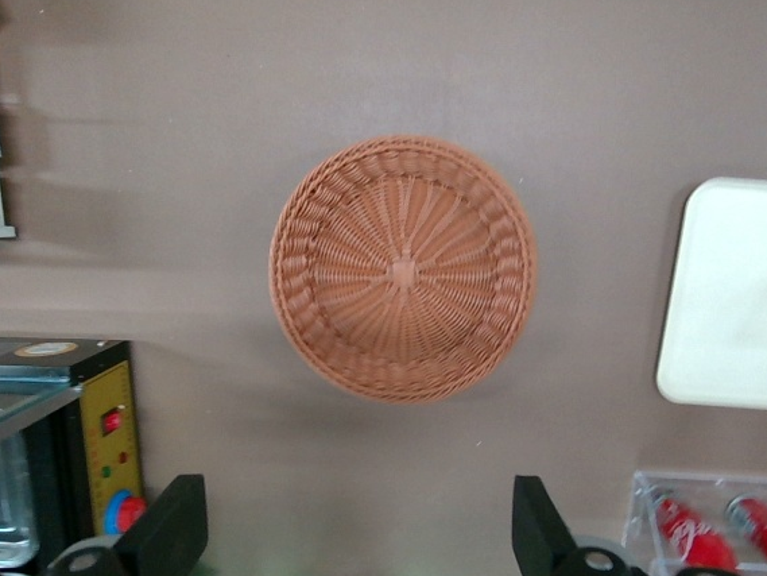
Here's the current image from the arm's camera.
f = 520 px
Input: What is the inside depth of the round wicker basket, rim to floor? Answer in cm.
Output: roughly 4.6 cm
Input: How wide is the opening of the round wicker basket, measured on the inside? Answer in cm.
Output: roughly 27.3 cm
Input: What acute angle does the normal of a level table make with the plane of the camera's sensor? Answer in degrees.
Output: roughly 81°
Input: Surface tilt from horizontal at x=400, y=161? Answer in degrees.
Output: roughly 55°
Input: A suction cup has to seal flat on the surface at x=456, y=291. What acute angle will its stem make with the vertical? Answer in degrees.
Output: roughly 2°
